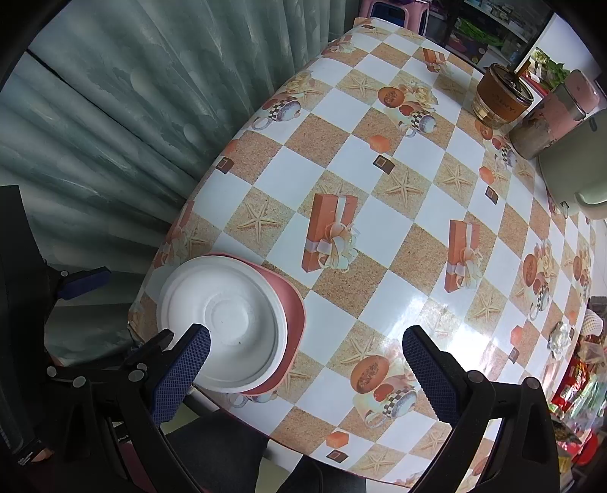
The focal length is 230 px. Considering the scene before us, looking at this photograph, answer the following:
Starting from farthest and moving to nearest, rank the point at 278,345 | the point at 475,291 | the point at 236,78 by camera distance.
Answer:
the point at 236,78, the point at 475,291, the point at 278,345

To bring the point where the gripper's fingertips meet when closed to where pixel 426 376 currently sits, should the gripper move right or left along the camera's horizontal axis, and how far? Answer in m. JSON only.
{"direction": "right", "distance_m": 0.048}

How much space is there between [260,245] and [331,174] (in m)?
0.145

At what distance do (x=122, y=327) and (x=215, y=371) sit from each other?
930 millimetres

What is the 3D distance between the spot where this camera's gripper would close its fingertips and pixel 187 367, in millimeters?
70

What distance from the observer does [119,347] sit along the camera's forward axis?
76.7 centimetres

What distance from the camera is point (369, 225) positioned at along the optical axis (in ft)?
1.039

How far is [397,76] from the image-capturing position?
348 mm

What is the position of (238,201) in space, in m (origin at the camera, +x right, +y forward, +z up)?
(-0.097, 0.324, 0.084)

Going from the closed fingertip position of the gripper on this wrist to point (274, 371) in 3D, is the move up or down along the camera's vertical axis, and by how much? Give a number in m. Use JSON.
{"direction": "down", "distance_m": 0.084}

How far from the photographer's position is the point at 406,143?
33.0cm

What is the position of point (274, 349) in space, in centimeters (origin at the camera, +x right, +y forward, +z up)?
(-3.3, 23.6, -9.6)

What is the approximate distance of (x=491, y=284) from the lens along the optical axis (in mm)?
296

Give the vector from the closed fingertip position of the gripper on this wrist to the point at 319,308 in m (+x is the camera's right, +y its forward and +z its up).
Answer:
(0.018, 0.178, -0.029)

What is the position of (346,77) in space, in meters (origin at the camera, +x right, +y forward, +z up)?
(0.079, 0.344, 0.347)

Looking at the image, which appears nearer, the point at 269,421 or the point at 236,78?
the point at 269,421

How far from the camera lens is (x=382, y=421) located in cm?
28.1

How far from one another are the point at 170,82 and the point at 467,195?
2.695ft

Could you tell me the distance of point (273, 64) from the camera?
31.18 inches

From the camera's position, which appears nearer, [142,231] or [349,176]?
[349,176]

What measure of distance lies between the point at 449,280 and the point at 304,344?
0.232 meters

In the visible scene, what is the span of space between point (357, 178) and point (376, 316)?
0.200 meters

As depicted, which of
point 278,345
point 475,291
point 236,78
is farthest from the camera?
point 236,78

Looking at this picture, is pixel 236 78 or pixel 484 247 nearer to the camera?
pixel 484 247

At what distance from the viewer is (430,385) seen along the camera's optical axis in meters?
0.074

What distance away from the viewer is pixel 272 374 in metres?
0.249

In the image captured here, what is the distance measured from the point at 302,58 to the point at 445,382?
4.586ft
